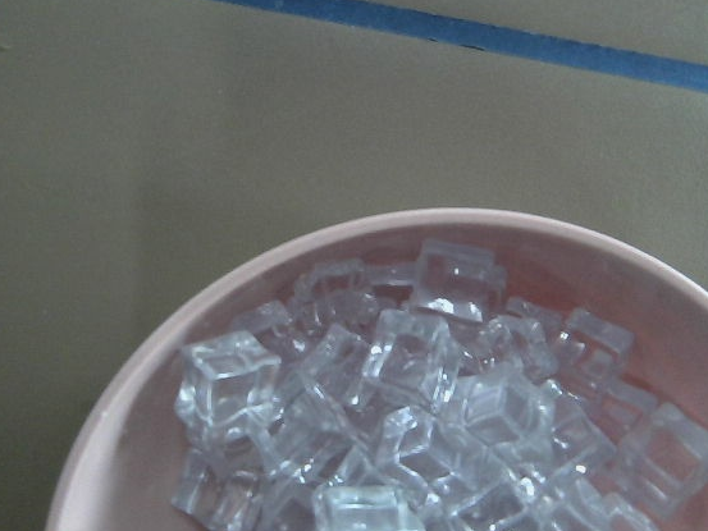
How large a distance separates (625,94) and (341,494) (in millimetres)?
185

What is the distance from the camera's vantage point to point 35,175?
9.02 inches

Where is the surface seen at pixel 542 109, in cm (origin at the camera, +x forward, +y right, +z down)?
(23.4, 7.4, -6.2)

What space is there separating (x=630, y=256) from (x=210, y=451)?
5.17 inches

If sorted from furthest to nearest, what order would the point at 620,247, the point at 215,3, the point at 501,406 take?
1. the point at 215,3
2. the point at 501,406
3. the point at 620,247

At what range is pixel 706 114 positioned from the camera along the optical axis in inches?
9.35

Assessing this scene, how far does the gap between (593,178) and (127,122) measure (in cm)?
18.6

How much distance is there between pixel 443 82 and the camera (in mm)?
232

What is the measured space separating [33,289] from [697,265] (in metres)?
0.27

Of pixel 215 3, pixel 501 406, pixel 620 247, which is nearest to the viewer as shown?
pixel 620 247

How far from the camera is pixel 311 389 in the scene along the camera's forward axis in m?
0.18

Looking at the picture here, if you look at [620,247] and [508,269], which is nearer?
[620,247]

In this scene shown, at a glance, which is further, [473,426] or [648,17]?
[648,17]

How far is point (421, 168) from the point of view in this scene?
235mm

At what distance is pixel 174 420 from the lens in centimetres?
18.9

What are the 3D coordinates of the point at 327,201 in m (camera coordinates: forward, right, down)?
(0.235, -0.011, -0.026)

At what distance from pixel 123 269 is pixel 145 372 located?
100 mm

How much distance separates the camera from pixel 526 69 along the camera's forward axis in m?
0.23

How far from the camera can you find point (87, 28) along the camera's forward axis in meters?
0.22

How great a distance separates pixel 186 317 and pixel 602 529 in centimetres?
14.5

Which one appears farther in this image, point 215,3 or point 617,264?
point 215,3

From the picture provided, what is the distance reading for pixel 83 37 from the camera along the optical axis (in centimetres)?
22.4

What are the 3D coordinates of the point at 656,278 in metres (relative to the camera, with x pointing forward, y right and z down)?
(0.144, 0.072, 0.003)
